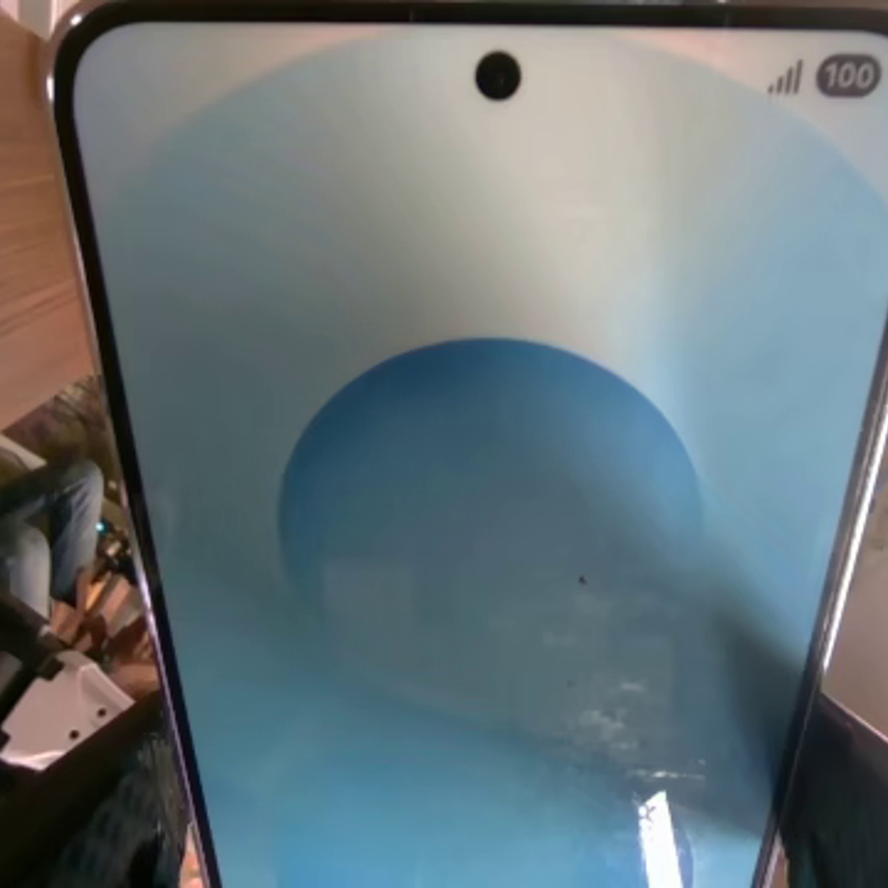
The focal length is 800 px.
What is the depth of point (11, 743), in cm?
45.7
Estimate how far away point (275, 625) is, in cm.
8.3
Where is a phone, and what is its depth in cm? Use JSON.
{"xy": [501, 245], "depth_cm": 6.6}
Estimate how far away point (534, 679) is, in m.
0.085
